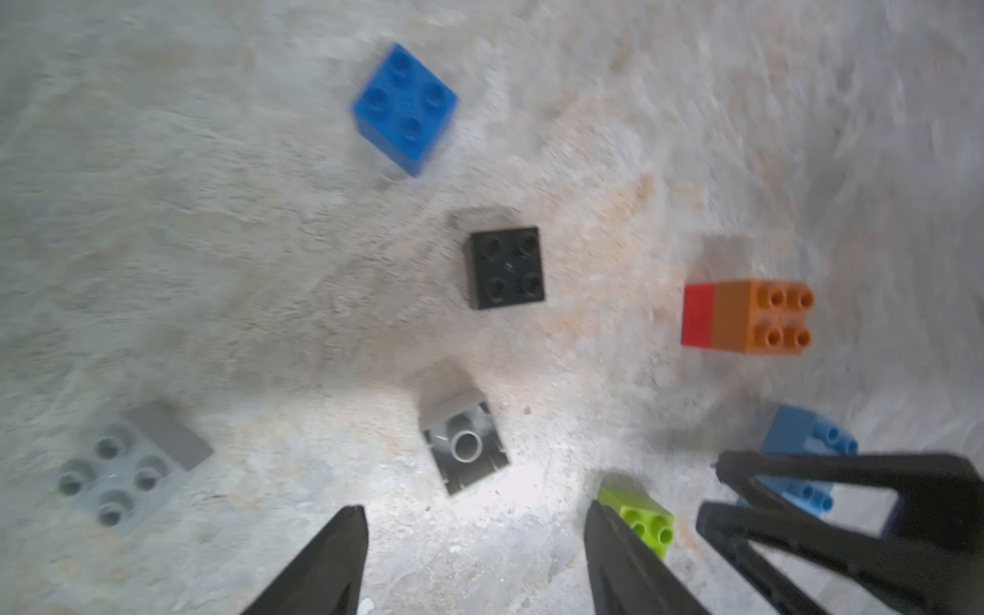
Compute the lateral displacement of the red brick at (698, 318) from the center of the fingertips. 111 millimeters to the right.
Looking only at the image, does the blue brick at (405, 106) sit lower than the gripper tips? No.
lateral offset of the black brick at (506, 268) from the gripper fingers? 12 millimeters to the right.
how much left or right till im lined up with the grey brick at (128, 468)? 124 millimeters to the left.
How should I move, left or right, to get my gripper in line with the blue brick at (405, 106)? Left.
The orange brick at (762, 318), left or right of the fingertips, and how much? 124 millimeters to the right.
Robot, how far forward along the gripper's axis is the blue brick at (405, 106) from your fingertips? 94 millimeters.
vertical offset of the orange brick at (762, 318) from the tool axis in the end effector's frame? 23 millimeters up.
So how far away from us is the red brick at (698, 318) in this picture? 173 millimeters.
